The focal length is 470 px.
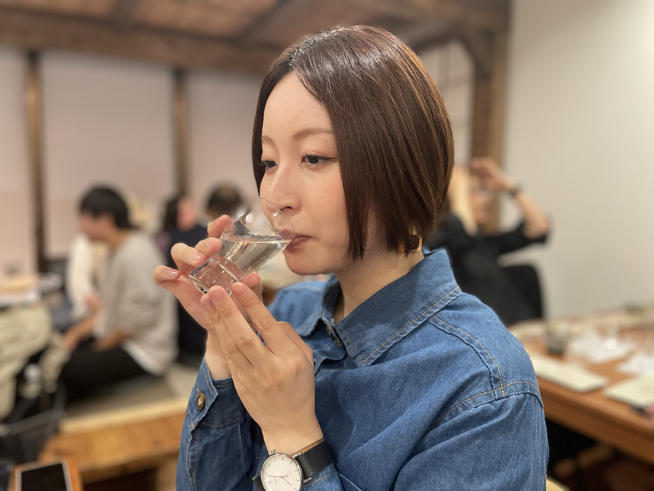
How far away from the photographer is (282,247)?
684 millimetres

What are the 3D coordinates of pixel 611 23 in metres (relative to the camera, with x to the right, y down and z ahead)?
(1.83, -1.43, 3.01)

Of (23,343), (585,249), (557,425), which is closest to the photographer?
(557,425)

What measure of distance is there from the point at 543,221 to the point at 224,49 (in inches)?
166

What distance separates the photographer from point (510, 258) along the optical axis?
4133mm

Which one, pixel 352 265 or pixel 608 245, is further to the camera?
pixel 608 245

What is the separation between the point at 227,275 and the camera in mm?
678

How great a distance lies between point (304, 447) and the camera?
2.11ft

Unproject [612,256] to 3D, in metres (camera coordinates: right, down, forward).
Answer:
(1.95, 0.07, 3.19)

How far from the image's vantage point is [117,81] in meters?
5.25

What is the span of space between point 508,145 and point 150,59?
149 inches

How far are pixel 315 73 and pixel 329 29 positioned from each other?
0.12 metres

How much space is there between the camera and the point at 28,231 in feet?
16.1

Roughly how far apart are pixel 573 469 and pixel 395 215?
2.27 meters

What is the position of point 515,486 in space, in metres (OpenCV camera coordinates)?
(0.23, 0.30, 0.58)

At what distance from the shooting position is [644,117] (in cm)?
282

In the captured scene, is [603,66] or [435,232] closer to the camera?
[435,232]

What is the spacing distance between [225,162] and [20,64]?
2312 mm

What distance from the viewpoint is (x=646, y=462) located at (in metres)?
2.27

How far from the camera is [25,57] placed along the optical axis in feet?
15.6

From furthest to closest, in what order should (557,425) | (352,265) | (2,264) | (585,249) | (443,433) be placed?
(2,264) → (585,249) → (557,425) → (352,265) → (443,433)

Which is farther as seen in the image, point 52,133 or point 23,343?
point 52,133

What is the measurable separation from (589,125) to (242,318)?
3377mm
